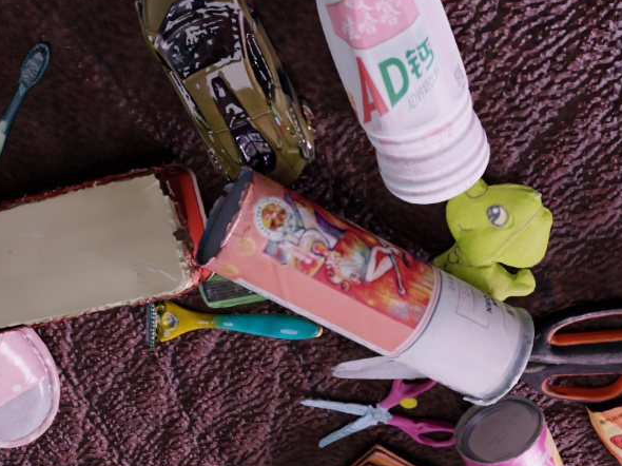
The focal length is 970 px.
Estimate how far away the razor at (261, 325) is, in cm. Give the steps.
Edge pixels: (146, 337), (322, 328)
Physical size across the line of sight ≈ 12.9 cm
Apparent size = √((322 - 146)² + (337 - 328)²) = 176 px
Distance from the camera = focal length × physical size / apparent size = 970 × 12.9 / 176 = 71.1 cm
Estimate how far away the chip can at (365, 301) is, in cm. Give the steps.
Edge pixels: (205, 226), (513, 386)
Physical size across the line of sight ≈ 22.2 cm
Apparent size = √((513 - 205)² + (386 - 226)²) = 347 px
Distance from the camera = focal length × physical size / apparent size = 970 × 22.2 / 347 = 62.1 cm
